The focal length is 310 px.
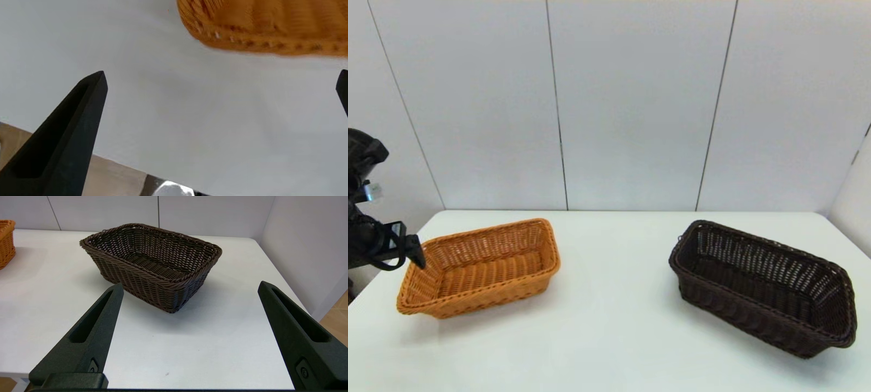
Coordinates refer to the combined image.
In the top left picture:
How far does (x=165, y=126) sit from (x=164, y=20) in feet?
0.367

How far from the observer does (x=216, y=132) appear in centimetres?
33.2

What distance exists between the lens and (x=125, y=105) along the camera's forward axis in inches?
12.78

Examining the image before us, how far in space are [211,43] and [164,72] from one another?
0.111m

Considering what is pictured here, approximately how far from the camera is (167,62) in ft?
0.996

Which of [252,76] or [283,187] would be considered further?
[283,187]

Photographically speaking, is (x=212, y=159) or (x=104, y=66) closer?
(x=104, y=66)

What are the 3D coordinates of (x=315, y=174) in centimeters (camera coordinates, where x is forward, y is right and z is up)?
(34.7, 16.6, -9.0)

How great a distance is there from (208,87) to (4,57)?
199mm

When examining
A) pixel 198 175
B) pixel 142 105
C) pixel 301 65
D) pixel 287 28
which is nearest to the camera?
pixel 287 28

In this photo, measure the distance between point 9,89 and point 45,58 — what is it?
53mm

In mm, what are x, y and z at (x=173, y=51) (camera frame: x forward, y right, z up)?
(299, 0, 45)

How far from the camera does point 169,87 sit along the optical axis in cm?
31.4

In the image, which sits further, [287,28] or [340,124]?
[340,124]

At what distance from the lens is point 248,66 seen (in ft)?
0.984

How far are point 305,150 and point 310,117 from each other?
0.136 feet

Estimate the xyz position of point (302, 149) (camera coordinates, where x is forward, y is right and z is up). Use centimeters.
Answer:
(33.5, 14.4, -5.8)

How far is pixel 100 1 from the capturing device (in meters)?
0.284

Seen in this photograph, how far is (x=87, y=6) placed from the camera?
11.26 inches

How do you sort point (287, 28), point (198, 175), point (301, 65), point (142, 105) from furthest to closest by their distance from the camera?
1. point (198, 175)
2. point (142, 105)
3. point (301, 65)
4. point (287, 28)

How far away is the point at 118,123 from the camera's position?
334mm

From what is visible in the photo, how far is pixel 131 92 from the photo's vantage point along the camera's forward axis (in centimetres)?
31.8

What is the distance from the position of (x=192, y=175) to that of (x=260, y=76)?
0.140 m
